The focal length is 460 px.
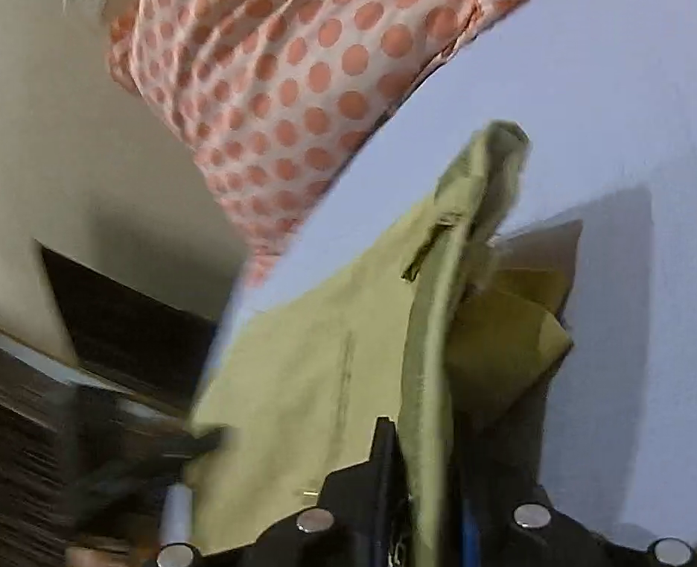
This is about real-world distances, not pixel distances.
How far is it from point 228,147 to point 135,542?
1.355 ft

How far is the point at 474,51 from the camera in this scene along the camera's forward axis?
0.28m

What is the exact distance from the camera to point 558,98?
169 mm

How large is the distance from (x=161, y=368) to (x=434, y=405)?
1.47 metres

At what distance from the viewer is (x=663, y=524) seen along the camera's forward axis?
2.63 inches

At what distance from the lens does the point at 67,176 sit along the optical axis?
902mm

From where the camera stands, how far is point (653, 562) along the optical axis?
0.05m

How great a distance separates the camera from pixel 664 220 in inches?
3.88

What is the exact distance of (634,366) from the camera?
0.300ft

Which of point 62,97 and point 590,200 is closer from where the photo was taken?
point 590,200

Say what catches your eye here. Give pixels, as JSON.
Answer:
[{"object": "khaki pants", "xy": [304, 368]}]

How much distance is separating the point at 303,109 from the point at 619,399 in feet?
1.28

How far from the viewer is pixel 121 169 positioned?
0.86 metres

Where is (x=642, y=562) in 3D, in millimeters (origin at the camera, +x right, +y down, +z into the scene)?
(48, 47, 55)

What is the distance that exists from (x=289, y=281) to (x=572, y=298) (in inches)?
13.56

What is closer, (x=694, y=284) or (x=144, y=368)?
(x=694, y=284)

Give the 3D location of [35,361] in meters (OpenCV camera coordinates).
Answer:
(-2.084, 0.452, 2.465)

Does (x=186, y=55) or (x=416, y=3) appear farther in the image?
(x=186, y=55)
